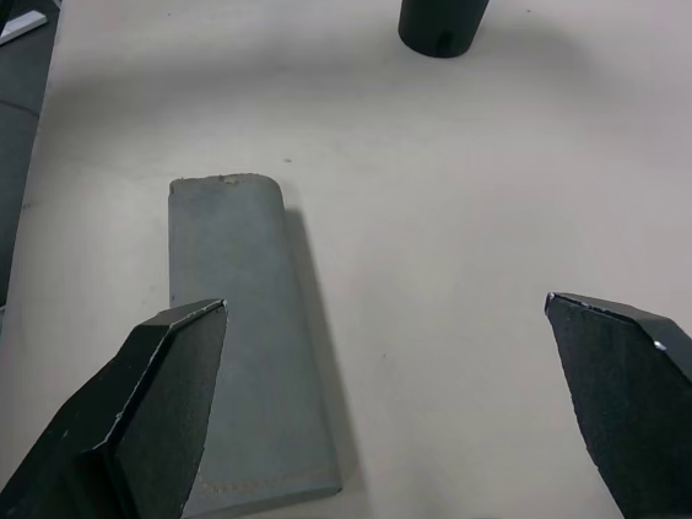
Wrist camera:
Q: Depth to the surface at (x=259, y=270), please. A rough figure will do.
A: Approximately 0.22 m.
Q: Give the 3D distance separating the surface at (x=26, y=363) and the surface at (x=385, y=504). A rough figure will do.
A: Approximately 0.16 m.
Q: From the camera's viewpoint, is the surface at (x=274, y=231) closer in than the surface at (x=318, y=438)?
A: Nope.
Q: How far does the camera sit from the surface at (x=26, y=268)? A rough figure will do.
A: Approximately 0.22 m.
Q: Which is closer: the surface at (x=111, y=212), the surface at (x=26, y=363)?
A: The surface at (x=26, y=363).
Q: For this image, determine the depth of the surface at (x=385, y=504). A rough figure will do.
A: Approximately 0.19 m.
